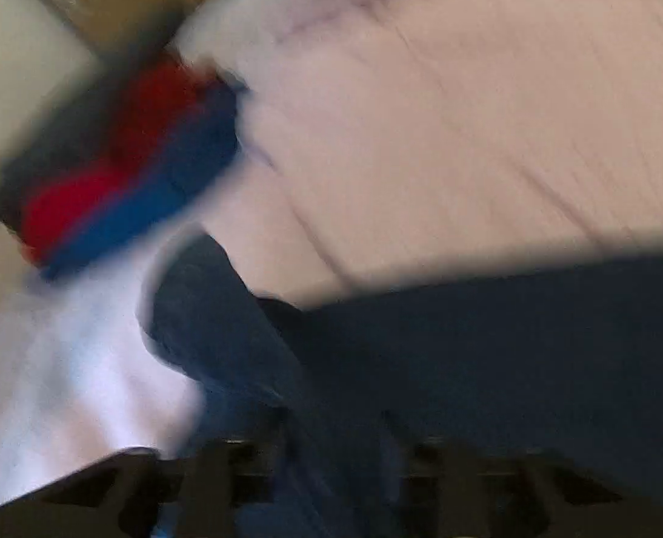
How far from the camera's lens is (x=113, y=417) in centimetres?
24.9

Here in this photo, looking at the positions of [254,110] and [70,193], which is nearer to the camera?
[70,193]

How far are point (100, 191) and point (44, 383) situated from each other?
19.5cm

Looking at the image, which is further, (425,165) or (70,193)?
(70,193)

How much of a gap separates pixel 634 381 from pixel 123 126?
421mm

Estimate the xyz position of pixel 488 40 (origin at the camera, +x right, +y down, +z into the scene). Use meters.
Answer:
(0.140, -0.212, 0.356)

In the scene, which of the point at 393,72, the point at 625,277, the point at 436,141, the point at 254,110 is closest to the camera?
the point at 625,277

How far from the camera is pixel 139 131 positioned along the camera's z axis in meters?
0.384

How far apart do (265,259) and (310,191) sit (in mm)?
63

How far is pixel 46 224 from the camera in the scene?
45.7cm

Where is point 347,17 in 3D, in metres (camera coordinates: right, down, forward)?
(0.019, -0.329, 0.522)

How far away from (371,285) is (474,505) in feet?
0.530

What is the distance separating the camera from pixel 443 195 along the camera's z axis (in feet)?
0.829

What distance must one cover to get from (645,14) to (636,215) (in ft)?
0.891

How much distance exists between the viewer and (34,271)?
1.847ft

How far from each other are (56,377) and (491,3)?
0.542 m

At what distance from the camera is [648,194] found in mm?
181

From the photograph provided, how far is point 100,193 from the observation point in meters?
0.408

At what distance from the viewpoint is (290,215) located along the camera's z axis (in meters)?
0.316

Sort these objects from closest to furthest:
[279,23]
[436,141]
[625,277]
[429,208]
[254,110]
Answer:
[625,277], [429,208], [436,141], [254,110], [279,23]

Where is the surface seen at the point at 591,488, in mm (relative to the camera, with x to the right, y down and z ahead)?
(53, 43, 73)

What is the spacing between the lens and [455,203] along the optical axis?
0.242 metres

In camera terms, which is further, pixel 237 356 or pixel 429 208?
pixel 429 208
